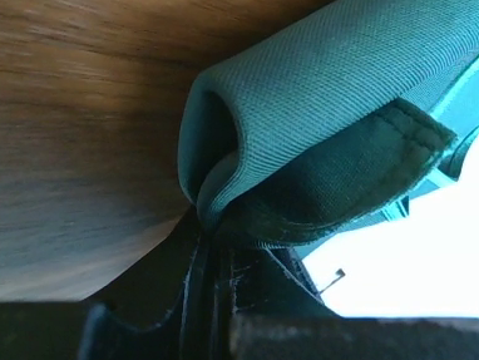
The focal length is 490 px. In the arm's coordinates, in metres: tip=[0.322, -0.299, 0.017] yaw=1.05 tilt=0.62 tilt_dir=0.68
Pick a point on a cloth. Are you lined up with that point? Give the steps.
Cloth: at (365, 95)
Going straight down, the gripper lands at: (211, 191)
Error right in the image ≈ 0.021 m
Error up in the image ≈ 0.068 m
Image right, in the arm's axes = (cos(yaw), sin(yaw)) = (cos(1.05), sin(1.05)) = (0.498, 0.867)
Image up, in the arm's axes = (-sin(yaw), cos(yaw)) = (-0.867, 0.498)
Move = error right * image right + error up * image up = 0.021 * (0.498, 0.867) + 0.068 * (-0.867, 0.498) = (-0.048, 0.052) m
New position = tip + move = (0.322, -0.299) + (-0.048, 0.052) = (0.274, -0.247) m
Length of the move = sqrt((-0.048)^2 + 0.052^2) = 0.071 m
Lined up (within 0.02 m)? 0.071 >= 0.02, so no
